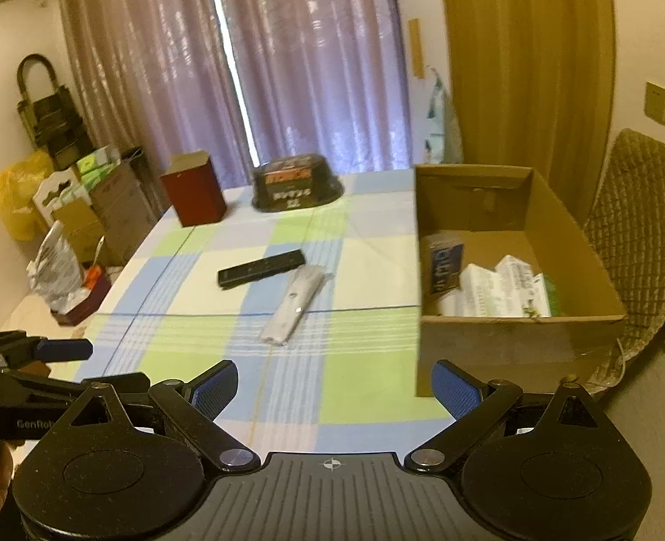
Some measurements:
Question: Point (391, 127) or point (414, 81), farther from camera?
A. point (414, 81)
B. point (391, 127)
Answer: B

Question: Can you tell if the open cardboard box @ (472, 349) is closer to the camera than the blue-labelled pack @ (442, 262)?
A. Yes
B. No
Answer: A

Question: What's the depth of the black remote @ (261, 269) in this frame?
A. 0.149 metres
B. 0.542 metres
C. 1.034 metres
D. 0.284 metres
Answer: B

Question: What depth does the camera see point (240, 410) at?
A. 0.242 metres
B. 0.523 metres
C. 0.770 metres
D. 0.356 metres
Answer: D

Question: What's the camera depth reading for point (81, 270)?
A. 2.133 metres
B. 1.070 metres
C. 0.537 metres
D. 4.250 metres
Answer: B

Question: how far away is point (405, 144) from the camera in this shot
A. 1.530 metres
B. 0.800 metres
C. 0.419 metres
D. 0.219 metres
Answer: A

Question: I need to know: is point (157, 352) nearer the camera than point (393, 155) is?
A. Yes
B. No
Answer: A

